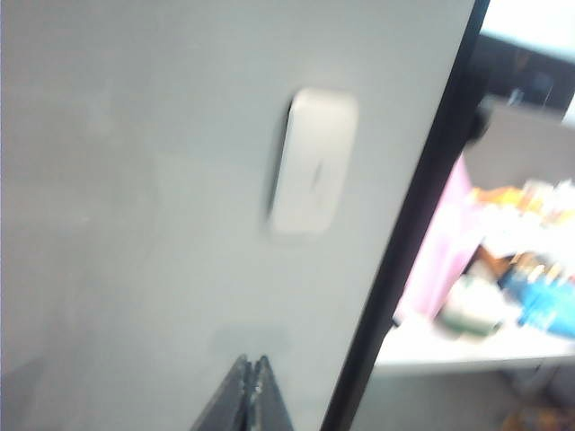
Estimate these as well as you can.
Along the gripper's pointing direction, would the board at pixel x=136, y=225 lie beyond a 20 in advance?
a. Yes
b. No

b. No

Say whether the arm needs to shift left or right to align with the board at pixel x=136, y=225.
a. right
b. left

b. left

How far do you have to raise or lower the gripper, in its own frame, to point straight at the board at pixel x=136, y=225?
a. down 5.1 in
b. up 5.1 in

a. down 5.1 in

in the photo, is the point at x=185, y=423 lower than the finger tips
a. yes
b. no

a. yes

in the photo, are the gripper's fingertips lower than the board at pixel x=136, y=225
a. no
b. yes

b. yes

